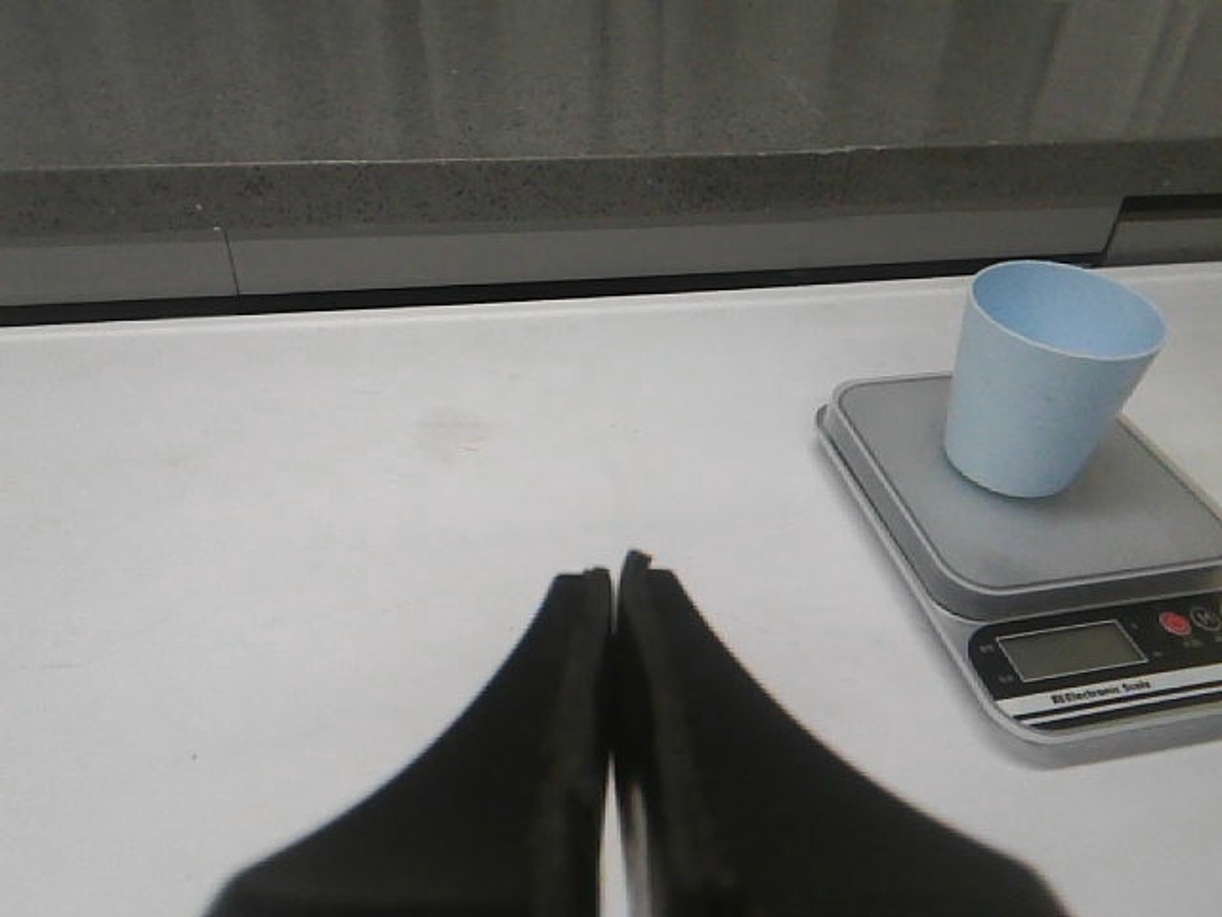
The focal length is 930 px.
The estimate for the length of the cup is 10.0 centimeters.
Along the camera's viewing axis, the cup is 36.7 centimeters out.
